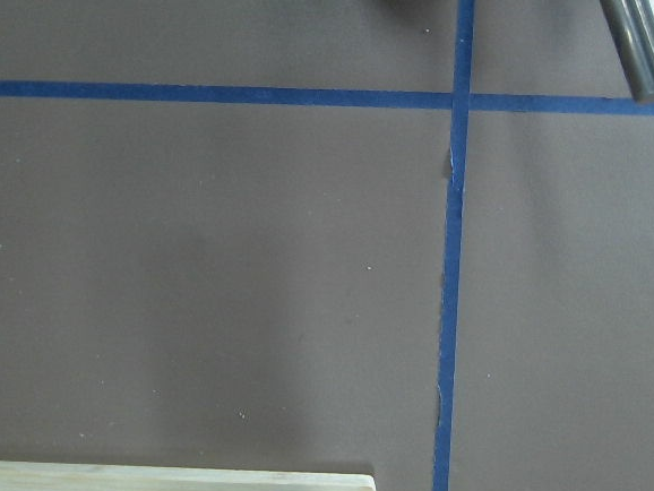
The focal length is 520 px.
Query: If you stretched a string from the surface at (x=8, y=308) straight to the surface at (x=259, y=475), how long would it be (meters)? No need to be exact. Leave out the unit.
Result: 0.19
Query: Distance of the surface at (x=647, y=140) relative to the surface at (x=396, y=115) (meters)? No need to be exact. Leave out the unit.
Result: 0.15
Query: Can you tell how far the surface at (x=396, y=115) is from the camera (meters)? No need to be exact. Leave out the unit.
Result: 0.32
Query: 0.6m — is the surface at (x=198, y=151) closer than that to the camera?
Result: Yes.
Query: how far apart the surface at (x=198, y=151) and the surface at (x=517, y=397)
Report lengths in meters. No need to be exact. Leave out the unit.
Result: 0.25
